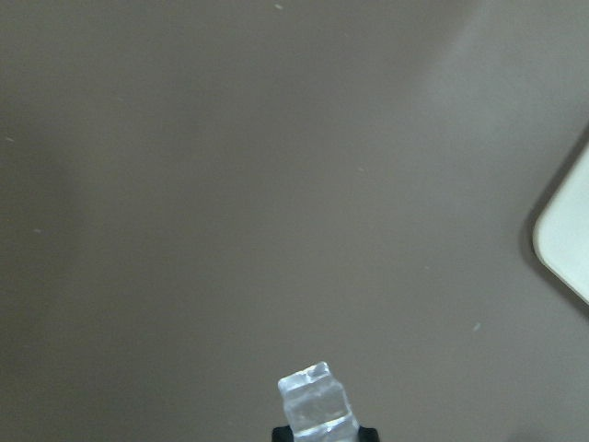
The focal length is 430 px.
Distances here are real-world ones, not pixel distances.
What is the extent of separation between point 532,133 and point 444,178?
0.357 ft

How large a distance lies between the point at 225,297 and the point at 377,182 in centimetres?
16.5

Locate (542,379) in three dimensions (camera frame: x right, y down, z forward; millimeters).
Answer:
(248, 156, 427)

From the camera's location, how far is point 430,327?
1.293 feet

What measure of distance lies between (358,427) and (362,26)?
0.33 m

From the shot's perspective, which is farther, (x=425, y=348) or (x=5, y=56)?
(x=425, y=348)

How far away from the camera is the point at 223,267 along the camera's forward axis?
0.35 m

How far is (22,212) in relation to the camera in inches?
12.17

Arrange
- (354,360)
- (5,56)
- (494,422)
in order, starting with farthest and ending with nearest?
1. (494,422)
2. (354,360)
3. (5,56)

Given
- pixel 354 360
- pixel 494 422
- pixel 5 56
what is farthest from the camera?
pixel 494 422

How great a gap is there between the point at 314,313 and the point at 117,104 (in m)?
0.23

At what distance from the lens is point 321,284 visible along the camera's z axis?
0.37 metres

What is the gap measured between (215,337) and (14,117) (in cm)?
22.1

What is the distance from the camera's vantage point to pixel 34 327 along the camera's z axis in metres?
0.31

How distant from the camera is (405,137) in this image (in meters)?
0.39

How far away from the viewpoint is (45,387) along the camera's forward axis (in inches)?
12.40

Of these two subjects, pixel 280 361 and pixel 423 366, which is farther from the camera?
pixel 423 366

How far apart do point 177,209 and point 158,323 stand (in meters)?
0.09

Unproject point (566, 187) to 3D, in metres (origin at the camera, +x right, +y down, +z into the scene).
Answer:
(0.273, -0.036, 0.429)

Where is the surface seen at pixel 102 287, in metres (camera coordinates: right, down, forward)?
(-0.145, 0.048, 0.323)

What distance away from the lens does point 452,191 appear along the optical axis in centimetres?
39.8

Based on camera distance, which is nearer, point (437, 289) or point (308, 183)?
point (308, 183)

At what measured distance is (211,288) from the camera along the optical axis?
344mm
